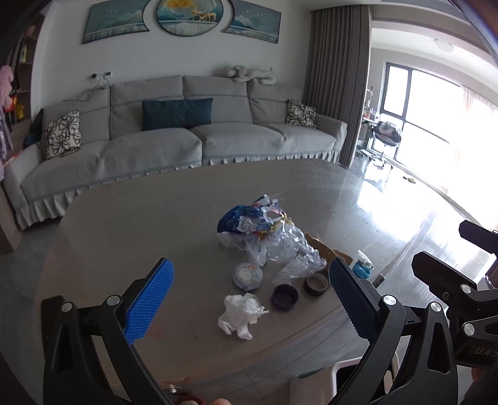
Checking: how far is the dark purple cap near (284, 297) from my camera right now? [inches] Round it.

Maybe 12 inches.

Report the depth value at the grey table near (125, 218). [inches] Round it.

Close to 17 inches.

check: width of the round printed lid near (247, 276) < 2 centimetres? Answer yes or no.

no

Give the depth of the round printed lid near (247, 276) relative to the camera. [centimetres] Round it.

The round printed lid near (247, 276) sits about 32 centimetres away.

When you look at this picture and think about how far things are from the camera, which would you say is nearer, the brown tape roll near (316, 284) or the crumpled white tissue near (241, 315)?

That's the crumpled white tissue.

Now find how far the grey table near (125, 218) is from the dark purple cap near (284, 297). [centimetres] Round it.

They're about 43 centimetres apart.

